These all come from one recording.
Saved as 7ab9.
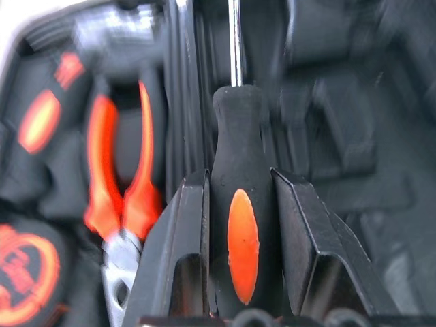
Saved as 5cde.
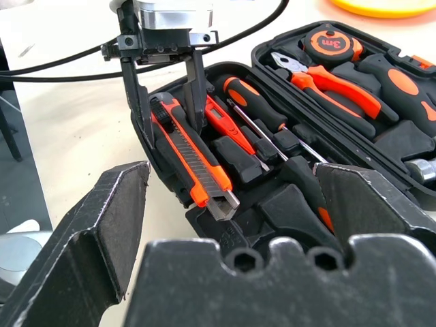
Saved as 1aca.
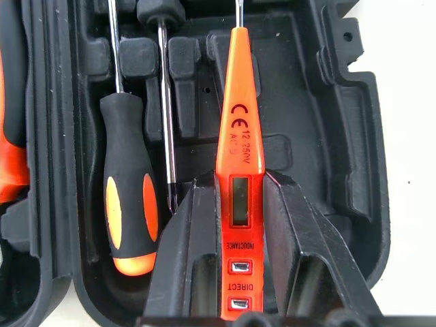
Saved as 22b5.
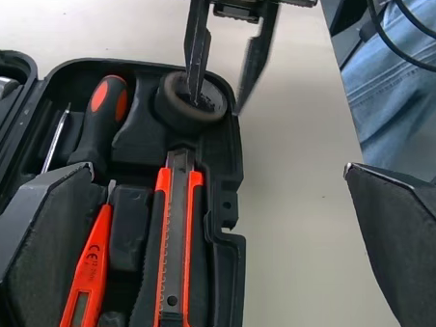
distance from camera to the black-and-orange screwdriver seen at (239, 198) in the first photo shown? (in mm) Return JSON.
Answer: {"result_mm": 75}
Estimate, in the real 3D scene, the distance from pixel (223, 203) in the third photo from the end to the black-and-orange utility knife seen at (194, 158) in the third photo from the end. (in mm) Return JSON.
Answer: {"result_mm": 44}
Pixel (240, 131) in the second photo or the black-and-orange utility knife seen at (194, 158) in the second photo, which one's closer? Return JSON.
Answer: {"result": "black-and-orange utility knife seen at (194, 158) in the second photo"}
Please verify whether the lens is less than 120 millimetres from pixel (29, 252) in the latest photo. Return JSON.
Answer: {"result": true}
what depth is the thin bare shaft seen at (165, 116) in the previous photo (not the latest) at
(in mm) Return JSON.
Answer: {"result_mm": 127}
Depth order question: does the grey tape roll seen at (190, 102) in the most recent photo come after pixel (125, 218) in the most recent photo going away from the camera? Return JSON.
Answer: {"result": true}
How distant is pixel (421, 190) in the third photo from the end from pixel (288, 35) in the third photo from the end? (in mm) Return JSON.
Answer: {"result_mm": 224}
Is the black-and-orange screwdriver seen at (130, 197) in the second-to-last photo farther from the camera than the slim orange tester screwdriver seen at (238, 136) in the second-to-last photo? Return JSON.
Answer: {"result": true}
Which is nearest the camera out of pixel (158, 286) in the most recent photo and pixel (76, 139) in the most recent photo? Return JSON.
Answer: {"result": "pixel (158, 286) in the most recent photo"}
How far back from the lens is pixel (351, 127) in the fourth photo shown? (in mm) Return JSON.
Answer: {"result_mm": 312}
